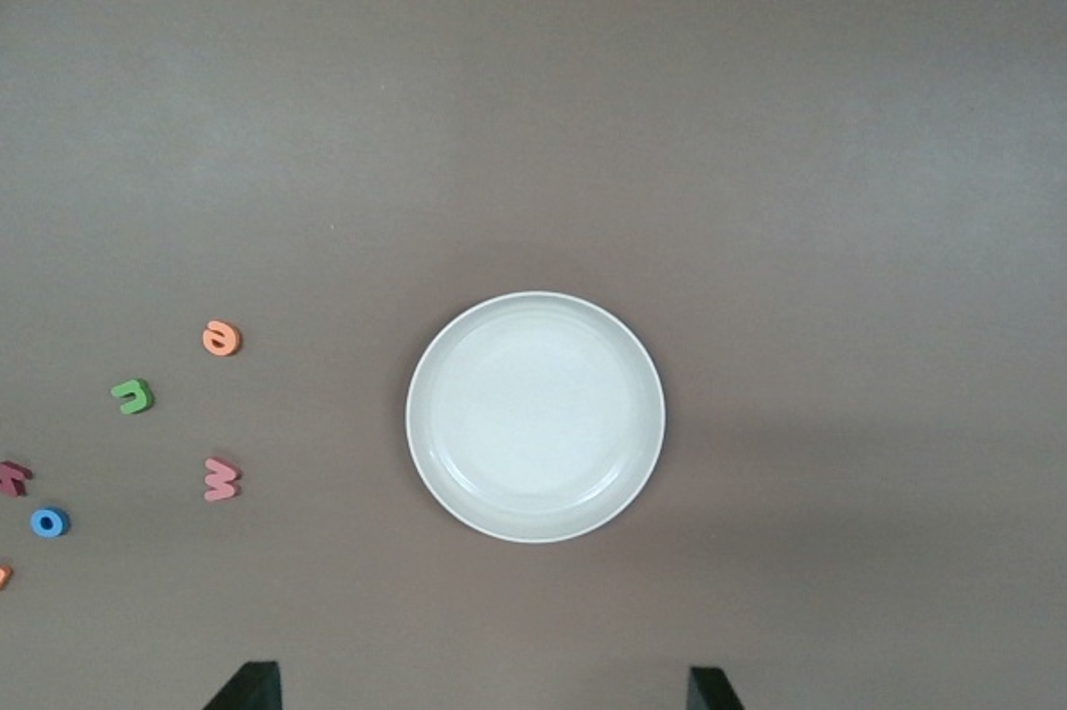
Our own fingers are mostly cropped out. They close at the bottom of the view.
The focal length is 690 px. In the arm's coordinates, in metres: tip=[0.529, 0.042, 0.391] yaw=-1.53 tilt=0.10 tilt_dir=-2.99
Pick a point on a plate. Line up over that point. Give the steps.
Plate: at (534, 411)
Where the gripper would land: (511, 398)
Offset right in the picture ≈ 0.018 m
Offset up in the picture ≈ -0.011 m
Picture right, in the arm's axes = (cos(yaw), sin(yaw)) = (cos(-1.53), sin(-1.53)) = (0.041, -0.999)
Picture up, in the arm's axes = (-sin(yaw), cos(yaw)) = (0.999, 0.041)
Move = offset right × picture right + offset up × picture up = 0.018 × (0.041, -0.999) + (-0.011) × (0.999, 0.041) = (-0.010, -0.018) m
Target = tip + move = (0.529, 0.042) + (-0.010, -0.018) = (0.519, 0.024) m
Length of the move = √((-0.010)² + (-0.018)²) = 0.021 m
Lined up to begin with (within 0.02 m)? 0.021 ≥ 0.02, so no
